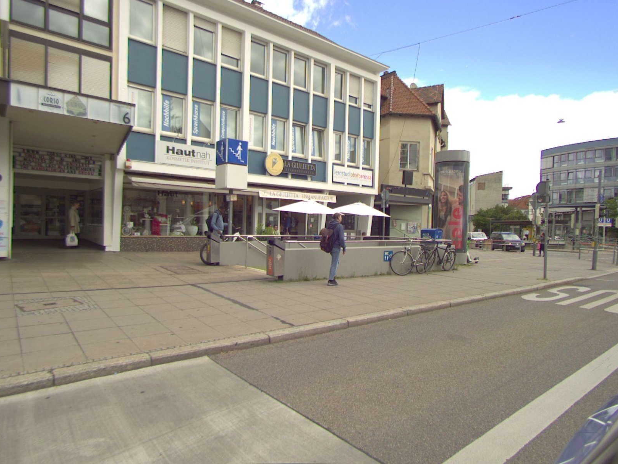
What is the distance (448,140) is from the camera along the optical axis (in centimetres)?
3470

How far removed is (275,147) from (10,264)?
455 inches

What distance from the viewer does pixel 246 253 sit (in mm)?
12120

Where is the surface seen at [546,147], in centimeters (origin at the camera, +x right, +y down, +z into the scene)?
(4795, -1647, 7939)

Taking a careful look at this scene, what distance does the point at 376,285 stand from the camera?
8826 millimetres

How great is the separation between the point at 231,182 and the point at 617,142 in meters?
80.4

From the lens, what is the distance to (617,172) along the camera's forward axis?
68.5 m

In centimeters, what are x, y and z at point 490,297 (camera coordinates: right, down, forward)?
(395, 137, 854)

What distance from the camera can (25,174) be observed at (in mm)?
13989

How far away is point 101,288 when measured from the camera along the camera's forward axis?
22.1 ft

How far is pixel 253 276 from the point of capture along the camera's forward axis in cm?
923

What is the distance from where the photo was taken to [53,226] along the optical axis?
57.1ft

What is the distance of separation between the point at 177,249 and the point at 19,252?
5.18 meters

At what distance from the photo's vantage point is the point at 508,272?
531 inches

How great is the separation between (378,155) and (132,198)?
13240 millimetres

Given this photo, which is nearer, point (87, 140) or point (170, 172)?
point (87, 140)

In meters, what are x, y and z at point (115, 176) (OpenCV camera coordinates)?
(-6.87, -1.88, 13.29)

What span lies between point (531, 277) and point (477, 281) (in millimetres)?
2509

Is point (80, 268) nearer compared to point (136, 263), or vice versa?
point (80, 268)

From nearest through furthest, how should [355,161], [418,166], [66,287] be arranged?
[66,287] < [355,161] < [418,166]

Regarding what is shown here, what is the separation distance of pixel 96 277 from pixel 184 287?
1.99m

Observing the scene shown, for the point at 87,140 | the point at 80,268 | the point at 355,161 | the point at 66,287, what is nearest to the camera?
the point at 66,287

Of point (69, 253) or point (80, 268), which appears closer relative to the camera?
point (80, 268)
